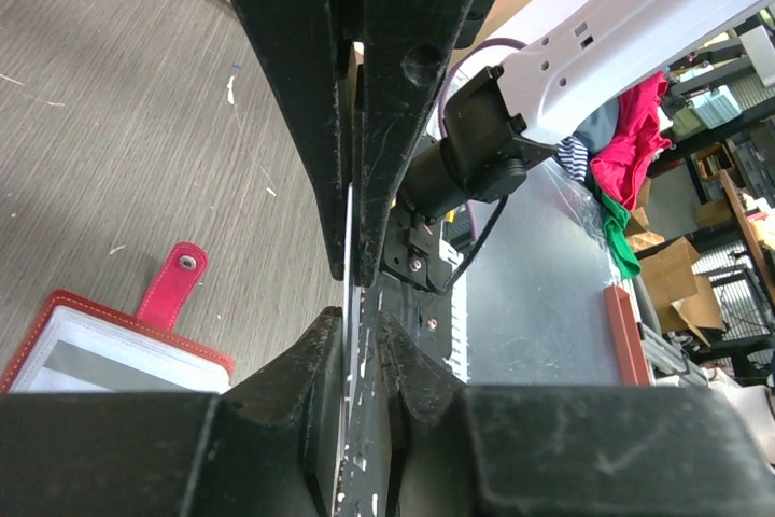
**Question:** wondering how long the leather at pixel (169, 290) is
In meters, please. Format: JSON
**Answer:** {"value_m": 0.052}

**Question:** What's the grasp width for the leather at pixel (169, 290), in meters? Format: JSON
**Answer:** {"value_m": 0.020}

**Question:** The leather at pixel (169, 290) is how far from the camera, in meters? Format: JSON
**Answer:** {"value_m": 0.267}

